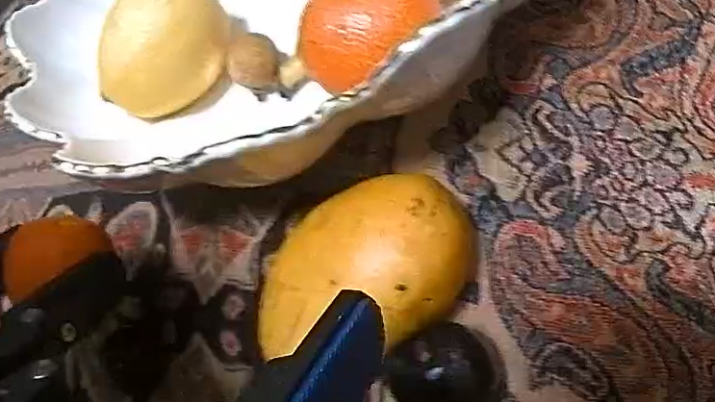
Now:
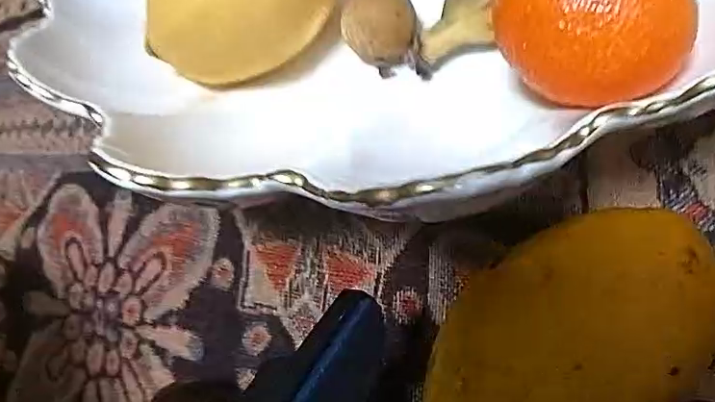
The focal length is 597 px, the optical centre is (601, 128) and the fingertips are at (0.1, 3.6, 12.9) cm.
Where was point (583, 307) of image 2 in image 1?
[337, 241]
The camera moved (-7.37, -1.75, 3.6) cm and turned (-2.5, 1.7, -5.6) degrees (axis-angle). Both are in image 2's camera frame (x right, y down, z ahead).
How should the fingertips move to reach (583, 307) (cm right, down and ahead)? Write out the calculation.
Match in image 1: (337, 241)
Lens distortion: too large to triangulate
Depth ≈ 11.0 cm
Right of the camera = (x - centre x) * depth / focal length = (583 - 601) * 11.0 / 597 = -0.3 cm
Down from the camera = (y - centre y) * depth / focal length = (307 - 128) * 11.0 / 597 = 3.3 cm
Offset = (right, down, depth) - fingertips = (-0.3, 3.3, 11.0) - (0.1, 3.6, 12.9) = (-0.4, -0.3, -1.9) cm
Would closing now pinch that exact spot? yes
